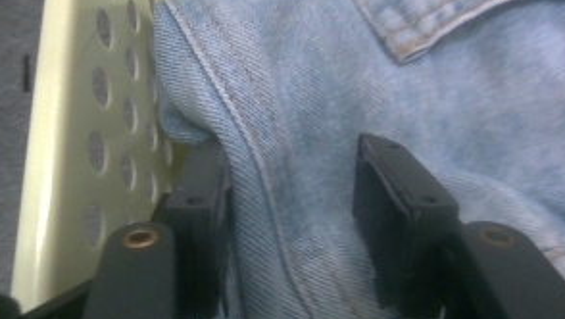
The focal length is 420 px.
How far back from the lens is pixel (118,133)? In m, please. 0.094 m
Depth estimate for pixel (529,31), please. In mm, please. 108 mm
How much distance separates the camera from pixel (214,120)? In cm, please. 8.7 cm
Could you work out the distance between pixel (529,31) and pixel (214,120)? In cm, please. 8.3 cm
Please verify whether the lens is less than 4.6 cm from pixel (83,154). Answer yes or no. No
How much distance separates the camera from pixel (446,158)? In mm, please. 97 mm
